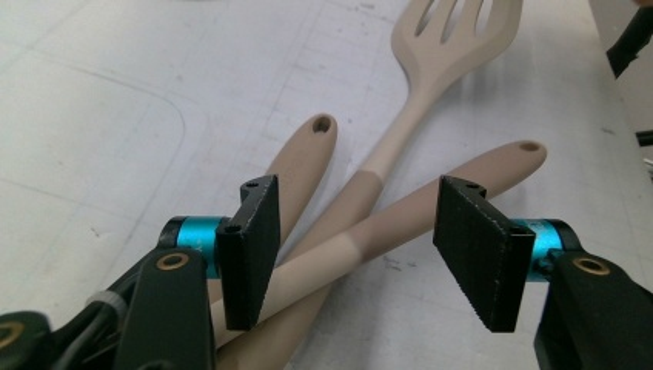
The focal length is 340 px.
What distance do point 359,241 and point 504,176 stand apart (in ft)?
0.28

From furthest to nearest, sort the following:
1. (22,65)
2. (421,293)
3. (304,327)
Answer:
(22,65) > (421,293) > (304,327)

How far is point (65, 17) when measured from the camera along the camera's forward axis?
0.19 m

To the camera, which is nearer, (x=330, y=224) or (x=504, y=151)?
(x=330, y=224)

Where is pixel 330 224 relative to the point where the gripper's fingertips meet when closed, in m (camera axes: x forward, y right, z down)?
(0.011, -0.008, 0.007)

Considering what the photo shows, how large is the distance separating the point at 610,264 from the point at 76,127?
20.4cm

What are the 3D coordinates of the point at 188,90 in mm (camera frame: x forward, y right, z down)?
(183, -76, -52)

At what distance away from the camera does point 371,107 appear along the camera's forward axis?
202mm

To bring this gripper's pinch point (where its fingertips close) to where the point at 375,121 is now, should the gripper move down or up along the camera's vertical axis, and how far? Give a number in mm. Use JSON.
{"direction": "up", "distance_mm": 45}

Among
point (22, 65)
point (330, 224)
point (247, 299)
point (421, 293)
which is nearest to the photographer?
point (247, 299)

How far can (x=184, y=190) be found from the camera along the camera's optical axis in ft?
0.50

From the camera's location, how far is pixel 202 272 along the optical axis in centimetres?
6.2

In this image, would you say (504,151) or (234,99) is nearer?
(504,151)

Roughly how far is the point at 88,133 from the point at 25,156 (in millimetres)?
26

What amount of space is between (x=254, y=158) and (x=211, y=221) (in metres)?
0.10

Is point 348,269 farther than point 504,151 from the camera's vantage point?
No

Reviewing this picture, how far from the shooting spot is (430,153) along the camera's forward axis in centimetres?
19.2

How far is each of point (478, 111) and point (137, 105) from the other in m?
0.20

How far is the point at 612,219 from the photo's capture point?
193mm

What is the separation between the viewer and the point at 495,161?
154 mm

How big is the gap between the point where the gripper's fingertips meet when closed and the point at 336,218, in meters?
0.02

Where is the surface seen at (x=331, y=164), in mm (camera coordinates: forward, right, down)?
(176, 3, -11)

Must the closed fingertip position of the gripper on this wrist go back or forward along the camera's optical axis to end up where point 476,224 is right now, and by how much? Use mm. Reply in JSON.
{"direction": "back", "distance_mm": 34}

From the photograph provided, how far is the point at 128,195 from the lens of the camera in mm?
148

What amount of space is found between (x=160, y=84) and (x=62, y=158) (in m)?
0.06

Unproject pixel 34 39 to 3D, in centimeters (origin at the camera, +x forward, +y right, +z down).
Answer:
(18.1, -15.9, -7.9)

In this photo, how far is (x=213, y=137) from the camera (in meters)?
0.17
